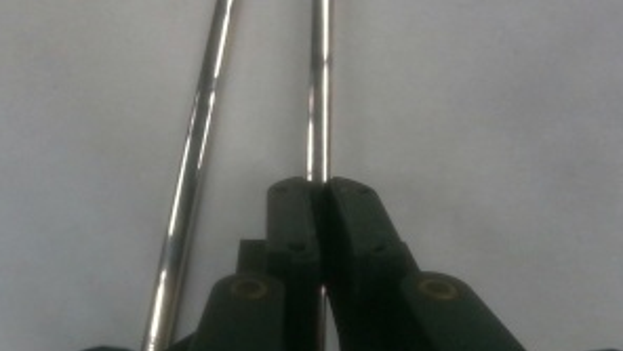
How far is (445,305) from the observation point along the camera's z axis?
6.5cm

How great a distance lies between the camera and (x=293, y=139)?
0.392ft

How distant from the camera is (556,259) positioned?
127 mm

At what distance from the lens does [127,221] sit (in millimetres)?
118

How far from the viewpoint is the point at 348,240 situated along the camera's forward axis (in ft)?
0.250

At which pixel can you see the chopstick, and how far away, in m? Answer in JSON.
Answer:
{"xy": [320, 57], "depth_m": 0.118}

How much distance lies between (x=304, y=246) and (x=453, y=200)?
0.205ft

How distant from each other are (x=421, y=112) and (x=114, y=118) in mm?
80

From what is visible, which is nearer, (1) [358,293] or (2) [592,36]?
(1) [358,293]

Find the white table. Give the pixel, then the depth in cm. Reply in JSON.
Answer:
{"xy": [546, 87], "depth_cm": 12.3}

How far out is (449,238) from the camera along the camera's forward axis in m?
0.124

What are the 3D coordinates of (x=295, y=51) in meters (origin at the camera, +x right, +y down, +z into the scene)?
(-0.004, -0.032, 0.118)

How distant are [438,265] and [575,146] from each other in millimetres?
47

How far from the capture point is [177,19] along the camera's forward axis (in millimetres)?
115

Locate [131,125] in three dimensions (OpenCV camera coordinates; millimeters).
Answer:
(-47, -13, 116)

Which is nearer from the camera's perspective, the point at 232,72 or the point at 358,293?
the point at 358,293

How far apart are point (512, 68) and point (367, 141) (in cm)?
4.2

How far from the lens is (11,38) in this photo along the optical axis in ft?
0.368
